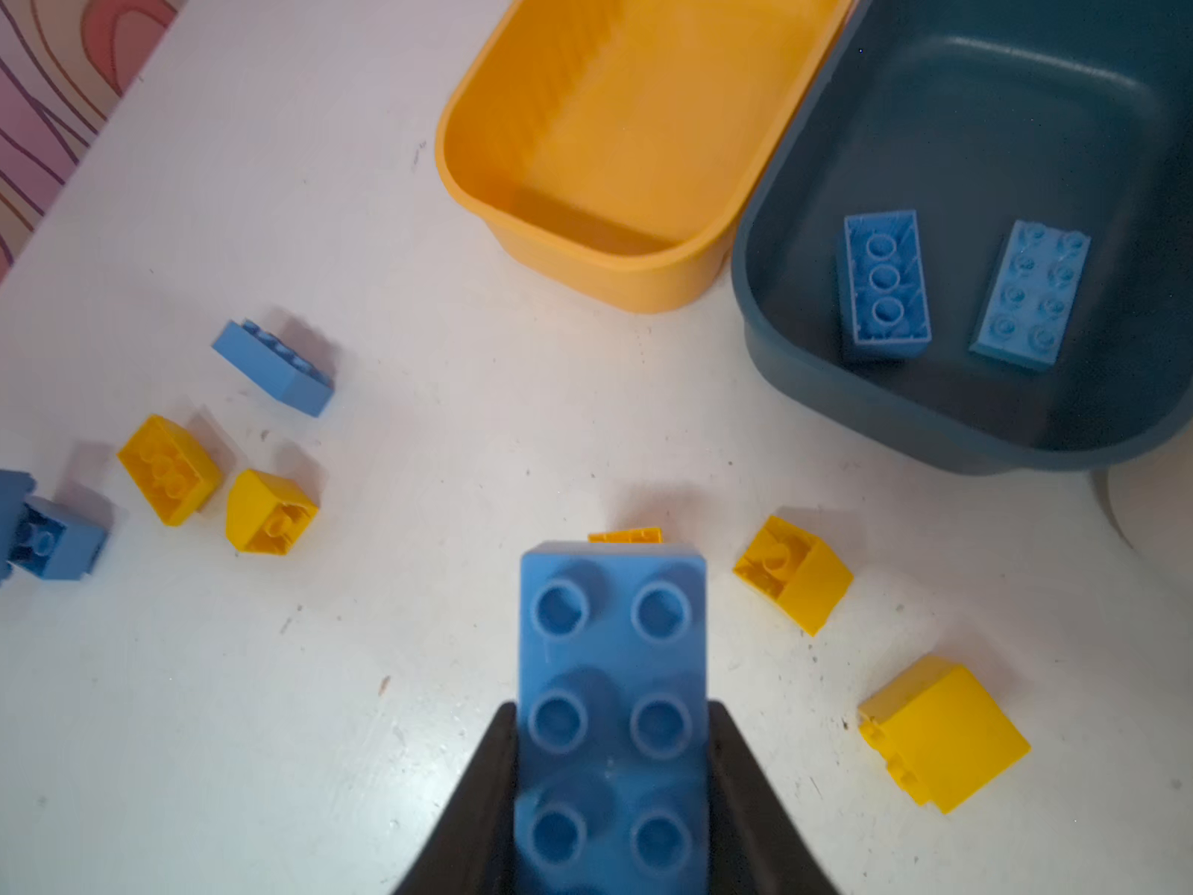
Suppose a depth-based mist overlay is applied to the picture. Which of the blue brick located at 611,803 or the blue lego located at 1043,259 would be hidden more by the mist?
the blue lego
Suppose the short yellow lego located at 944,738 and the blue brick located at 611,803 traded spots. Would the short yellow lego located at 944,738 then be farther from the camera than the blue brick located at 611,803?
no
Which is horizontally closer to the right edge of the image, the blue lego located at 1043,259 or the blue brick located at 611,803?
the blue lego
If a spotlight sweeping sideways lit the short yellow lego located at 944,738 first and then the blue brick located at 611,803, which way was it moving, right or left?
left
